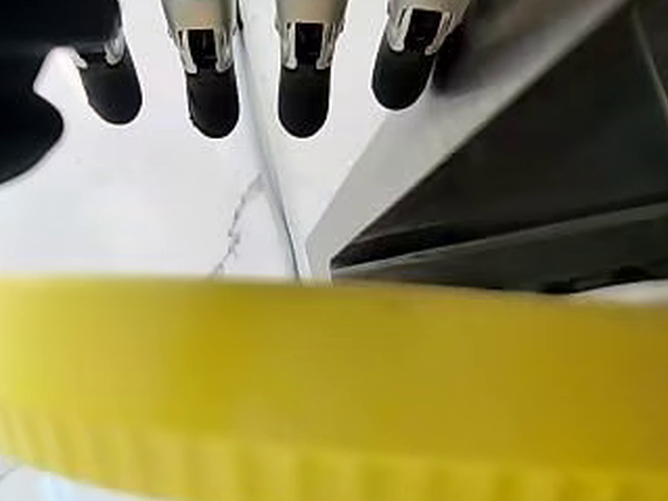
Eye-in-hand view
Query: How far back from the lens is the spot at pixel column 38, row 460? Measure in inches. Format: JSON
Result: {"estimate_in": 4}
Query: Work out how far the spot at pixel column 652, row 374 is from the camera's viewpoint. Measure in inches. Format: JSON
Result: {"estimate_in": 4}
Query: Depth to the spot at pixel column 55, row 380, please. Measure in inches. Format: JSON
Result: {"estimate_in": 4}
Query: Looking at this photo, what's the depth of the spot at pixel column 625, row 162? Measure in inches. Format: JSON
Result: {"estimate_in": 6}
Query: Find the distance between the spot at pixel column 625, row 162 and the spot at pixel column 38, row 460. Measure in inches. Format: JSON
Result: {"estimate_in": 5}
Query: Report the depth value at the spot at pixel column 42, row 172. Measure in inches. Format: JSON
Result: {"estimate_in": 19}
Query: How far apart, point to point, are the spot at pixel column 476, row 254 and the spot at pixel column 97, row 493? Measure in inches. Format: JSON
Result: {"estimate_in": 15}
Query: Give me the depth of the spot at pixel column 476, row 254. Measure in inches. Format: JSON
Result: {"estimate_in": 8}
